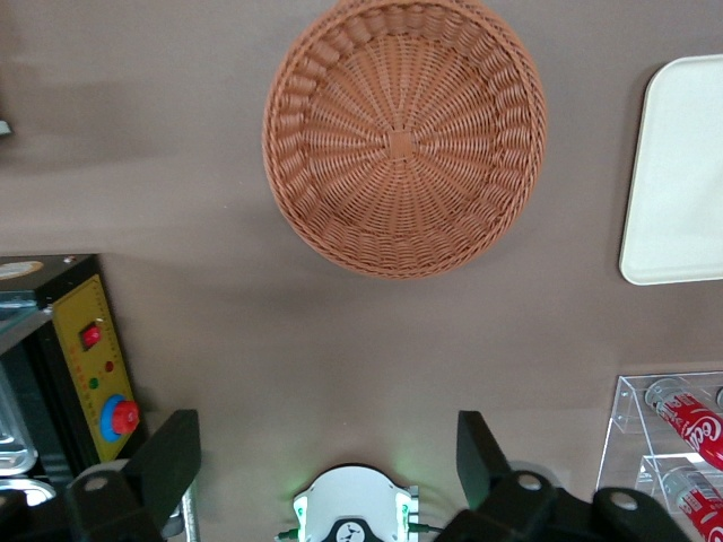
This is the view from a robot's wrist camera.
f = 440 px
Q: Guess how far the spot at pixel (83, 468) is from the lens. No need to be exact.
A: 52 cm.
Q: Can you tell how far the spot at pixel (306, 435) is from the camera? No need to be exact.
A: 66 cm.
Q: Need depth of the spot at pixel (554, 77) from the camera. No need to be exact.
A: 48 cm.
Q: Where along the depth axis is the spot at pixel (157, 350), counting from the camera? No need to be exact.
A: 60 cm.
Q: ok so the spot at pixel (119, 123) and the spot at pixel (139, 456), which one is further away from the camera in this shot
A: The spot at pixel (119, 123).
